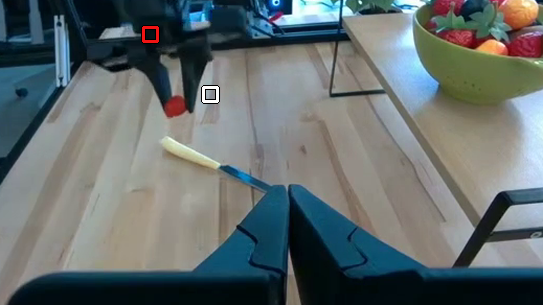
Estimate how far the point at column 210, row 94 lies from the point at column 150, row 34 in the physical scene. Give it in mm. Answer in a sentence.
The real-world distance between the point at column 150, row 34 and the point at column 210, row 94 is approximately 289 millimetres.
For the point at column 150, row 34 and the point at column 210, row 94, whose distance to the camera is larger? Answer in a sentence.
When the point at column 150, row 34 and the point at column 210, row 94 are compared by camera distance, the farther is the point at column 210, row 94.
